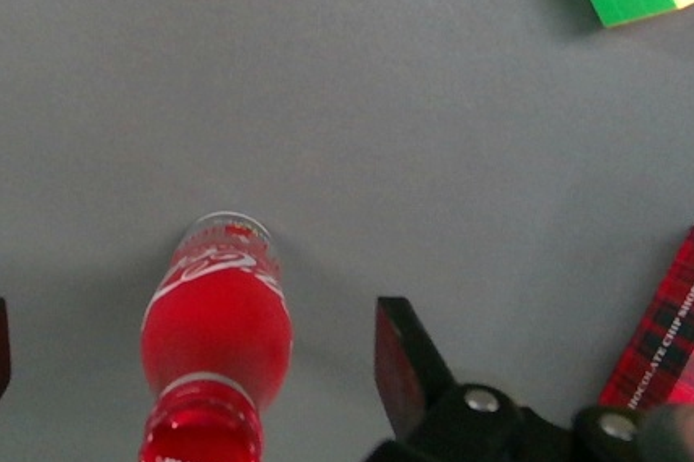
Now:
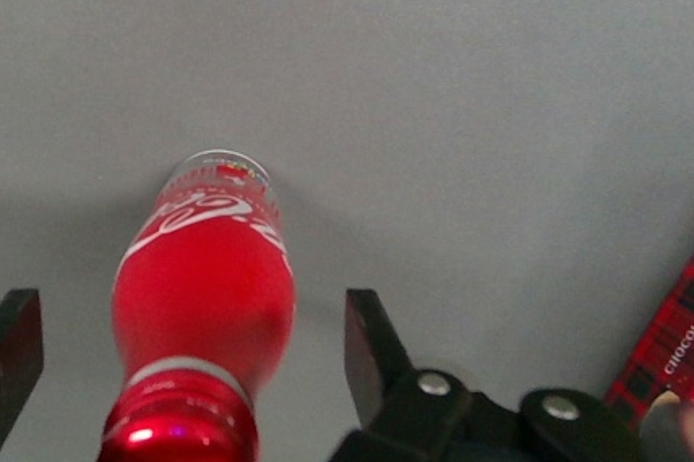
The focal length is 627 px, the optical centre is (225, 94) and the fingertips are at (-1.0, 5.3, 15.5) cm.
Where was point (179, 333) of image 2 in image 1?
[199, 356]
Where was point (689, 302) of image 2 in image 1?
[645, 350]
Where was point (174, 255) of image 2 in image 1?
[193, 297]
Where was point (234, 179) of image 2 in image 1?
[240, 237]
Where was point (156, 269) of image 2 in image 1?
[178, 309]
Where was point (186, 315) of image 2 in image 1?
[205, 343]
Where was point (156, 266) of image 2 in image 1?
[178, 307]
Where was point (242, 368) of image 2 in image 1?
[250, 384]
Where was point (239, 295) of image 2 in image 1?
[247, 328]
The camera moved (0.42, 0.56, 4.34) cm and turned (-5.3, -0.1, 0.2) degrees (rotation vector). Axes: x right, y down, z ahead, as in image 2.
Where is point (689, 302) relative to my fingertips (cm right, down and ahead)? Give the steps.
In image 1: (645, 350)
Lens distortion: small
Without the rotation = (645, 350) rotated by (5.3, 0.1, -0.2) degrees = (634, 283)
Parallax in x = 634 − 689 = -55 px
Pixels from centre = 634 − 225 = 409 px
Depth = (focal length × move right − pixels from centre × move ahead) / parallax = (627 × 0.42 − 409 × 4.34) / (-55) = (263.34 − 1775.06) / (-55) = -1511.72 / (-55) = 27.5 cm
Right of the camera ≈ 20.6 cm
Down from the camera ≈ 9.3 cm
Offset = (right, down, depth) − fingertips = (20.6, 9.3, 27.5) − (-1.0, 5.3, 15.5) = (21.6, 4.0, 12.0) cm
Would closing now pinch that exact spot? no
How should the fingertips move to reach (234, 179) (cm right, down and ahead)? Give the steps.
In image 1: (240, 237)
Lens distortion: small
Without the rotation = (240, 237) rotated by (5.3, 0.1, -0.2) degrees = (241, 177)
Parallax in x = 241 − 234 = 7 px, too small to triangulate
Depth ≈ 23.5 cm
Right of the camera = (x − centre x) × depth / focal length = (234 − 225) × 23.5 / 627 = 0.3 cm
Down from the camera = (y − centre y) × depth / focal length = (179 − 94) × 23.5 / 627 = 3.2 cm
Offset = (right, down, depth) − fingertips = (0.3, 3.2, 23.5) − (-1.0, 5.3, 15.5) = (1.3, -2.1, 8.0) cm
Would closing now pinch that exact spot? no
